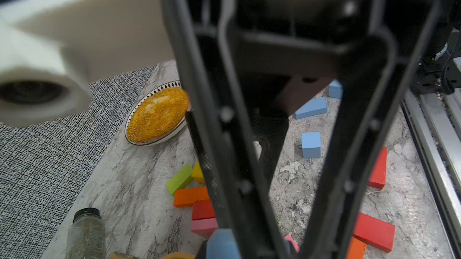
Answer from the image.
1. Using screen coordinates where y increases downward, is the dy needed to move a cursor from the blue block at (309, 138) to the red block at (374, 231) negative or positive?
positive
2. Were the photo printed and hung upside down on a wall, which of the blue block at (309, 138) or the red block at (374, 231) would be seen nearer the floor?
the blue block
